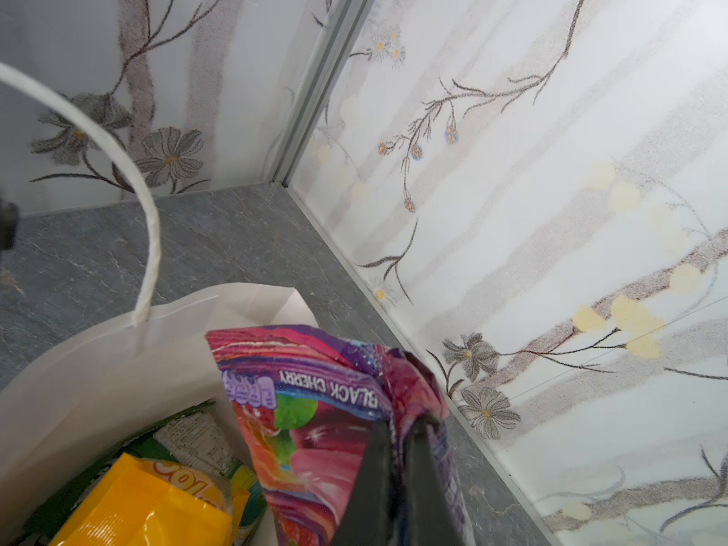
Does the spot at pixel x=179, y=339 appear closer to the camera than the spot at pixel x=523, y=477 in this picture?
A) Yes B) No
A)
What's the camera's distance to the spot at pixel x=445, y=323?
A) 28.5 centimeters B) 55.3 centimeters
B)
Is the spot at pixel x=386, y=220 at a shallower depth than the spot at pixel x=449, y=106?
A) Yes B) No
B)
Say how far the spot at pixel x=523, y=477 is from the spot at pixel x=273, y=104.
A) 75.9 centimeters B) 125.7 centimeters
A)
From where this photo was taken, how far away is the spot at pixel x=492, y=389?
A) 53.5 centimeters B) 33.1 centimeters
A)
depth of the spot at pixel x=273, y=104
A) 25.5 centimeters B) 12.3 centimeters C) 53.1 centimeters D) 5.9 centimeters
C)
